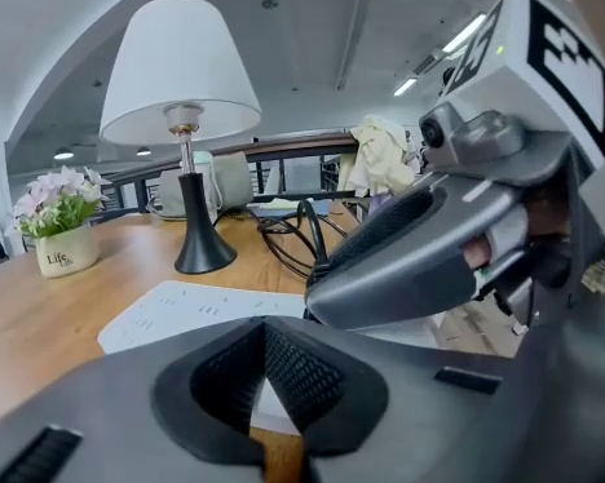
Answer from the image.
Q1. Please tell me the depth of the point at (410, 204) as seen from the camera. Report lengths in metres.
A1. 0.11

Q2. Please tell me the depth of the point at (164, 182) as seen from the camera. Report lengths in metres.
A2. 0.55

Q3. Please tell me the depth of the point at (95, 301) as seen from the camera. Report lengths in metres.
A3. 0.16

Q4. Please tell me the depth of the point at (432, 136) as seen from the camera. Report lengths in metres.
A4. 0.10

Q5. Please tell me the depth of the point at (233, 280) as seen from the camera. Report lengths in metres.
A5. 0.23

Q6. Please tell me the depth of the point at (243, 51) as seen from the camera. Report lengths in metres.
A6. 2.36

